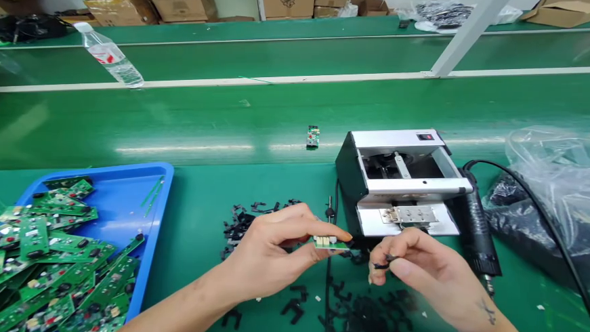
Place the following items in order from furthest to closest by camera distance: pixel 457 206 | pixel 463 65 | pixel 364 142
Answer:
pixel 463 65
pixel 457 206
pixel 364 142

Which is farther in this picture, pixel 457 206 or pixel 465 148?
pixel 465 148

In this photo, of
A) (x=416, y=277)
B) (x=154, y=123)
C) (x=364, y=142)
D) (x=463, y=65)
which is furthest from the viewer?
(x=463, y=65)

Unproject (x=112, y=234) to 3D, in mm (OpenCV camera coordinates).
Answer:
(-319, 156, 380)

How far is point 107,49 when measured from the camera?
1.704 ft

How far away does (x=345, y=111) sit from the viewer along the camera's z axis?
57.3 cm

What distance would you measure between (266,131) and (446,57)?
606mm

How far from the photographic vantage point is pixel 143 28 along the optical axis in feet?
3.26

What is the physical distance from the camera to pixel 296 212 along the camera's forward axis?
238 mm

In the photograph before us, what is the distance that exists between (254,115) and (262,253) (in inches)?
18.18

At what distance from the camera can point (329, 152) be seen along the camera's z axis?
488 mm

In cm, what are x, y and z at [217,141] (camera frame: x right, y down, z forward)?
(-18.9, -8.1, 50.6)

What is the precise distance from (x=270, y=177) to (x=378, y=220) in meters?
0.22

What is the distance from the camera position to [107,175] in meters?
0.43

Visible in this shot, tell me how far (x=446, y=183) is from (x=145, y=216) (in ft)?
1.56

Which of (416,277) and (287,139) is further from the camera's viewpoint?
(287,139)

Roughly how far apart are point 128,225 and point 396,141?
48.5 cm

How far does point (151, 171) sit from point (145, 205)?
0.09 m

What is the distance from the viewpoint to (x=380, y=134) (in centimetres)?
31.2

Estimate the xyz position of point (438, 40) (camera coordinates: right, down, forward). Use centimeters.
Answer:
(65.4, -75.6, 90.7)

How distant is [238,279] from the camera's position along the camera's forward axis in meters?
0.21

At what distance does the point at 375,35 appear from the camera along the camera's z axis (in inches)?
36.87
